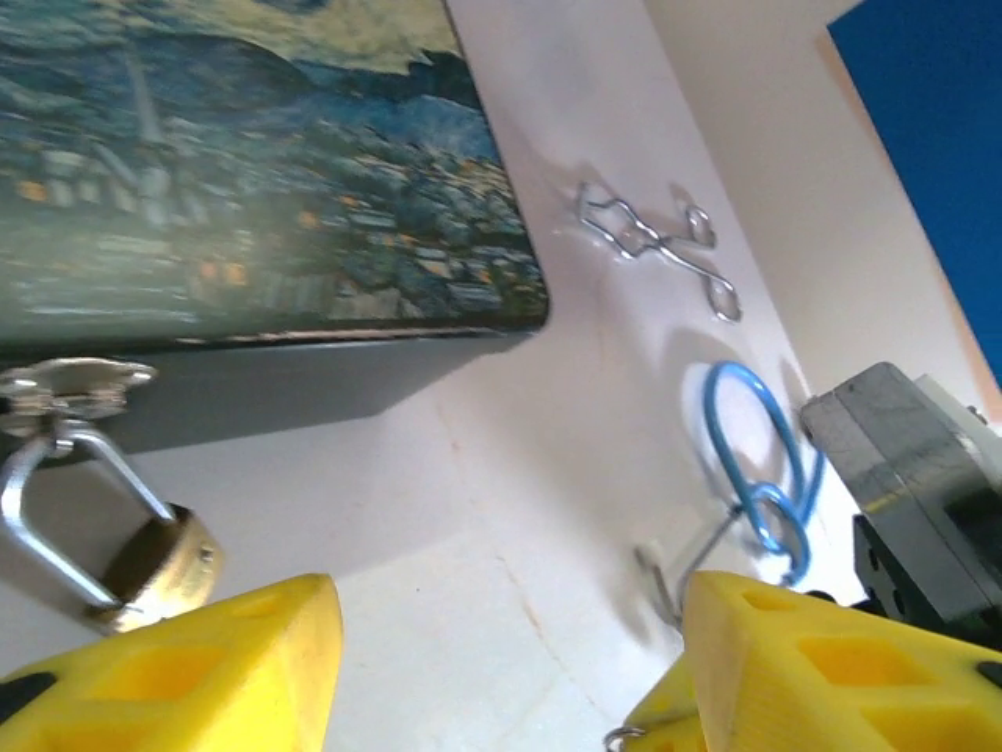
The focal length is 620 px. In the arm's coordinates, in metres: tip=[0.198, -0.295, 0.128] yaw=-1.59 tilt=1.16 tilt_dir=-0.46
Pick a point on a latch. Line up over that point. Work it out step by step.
Latch: at (71, 381)
Where the gripper would land: (218, 660)
Offset right in the image ≈ -0.061 m
Offset up in the image ≈ 0.032 m
Image right, in the arm's axes = (cos(yaw), sin(yaw)) = (cos(-1.59), sin(-1.59)) = (-0.019, -1.000)
Image up, in the arm's axes = (-sin(yaw), cos(yaw)) = (1.000, -0.019)
Move = offset right · image right + offset up · image up = -0.061 · (-0.019, -1.000) + 0.032 · (1.000, -0.019) = (0.033, 0.060) m
Target = tip + move = (0.198, -0.295) + (0.033, 0.060) = (0.231, -0.235) m
Length of the move = √(0.033² + 0.060²) = 0.068 m
Lined up before the move (within 0.02 m)? 0.068 ≥ 0.02, so no
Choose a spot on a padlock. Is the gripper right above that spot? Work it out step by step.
Padlock: at (154, 561)
Where the gripper would land: (218, 660)
Offset right in the image ≈ -0.028 m
Offset up in the image ≈ 0.017 m
Image right, in the arm's axes = (cos(yaw), sin(yaw)) = (cos(-1.59), sin(-1.59)) = (-0.019, -1.000)
Image up, in the arm's axes = (-sin(yaw), cos(yaw)) = (1.000, -0.019)
Move = offset right · image right + offset up · image up = -0.028 · (-0.019, -1.000) + 0.017 · (1.000, -0.019) = (0.018, 0.028) m
Target = tip + move = (0.198, -0.295) + (0.018, 0.028) = (0.216, -0.267) m
Length of the move = √(0.018² + 0.028²) = 0.033 m
Lined up (within 0.02 m)? 0.033 ≥ 0.02, so no
